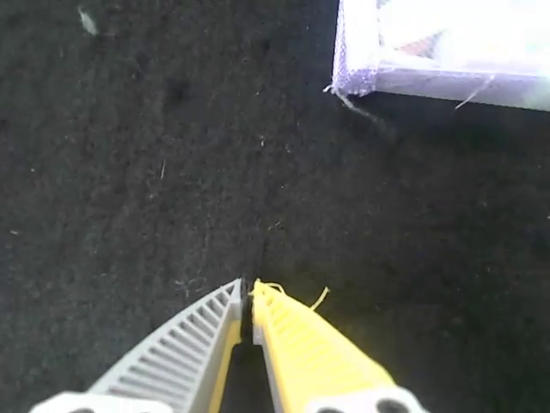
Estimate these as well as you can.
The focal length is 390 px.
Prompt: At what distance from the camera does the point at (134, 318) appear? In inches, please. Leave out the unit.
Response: 5.3

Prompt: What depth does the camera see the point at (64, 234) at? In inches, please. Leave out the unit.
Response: 5.4

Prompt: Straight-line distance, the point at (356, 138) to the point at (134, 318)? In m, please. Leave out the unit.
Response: 0.102

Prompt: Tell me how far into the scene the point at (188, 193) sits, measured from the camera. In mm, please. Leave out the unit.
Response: 141

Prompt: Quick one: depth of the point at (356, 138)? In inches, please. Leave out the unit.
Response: 5.7

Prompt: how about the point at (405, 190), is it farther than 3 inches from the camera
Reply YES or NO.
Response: YES

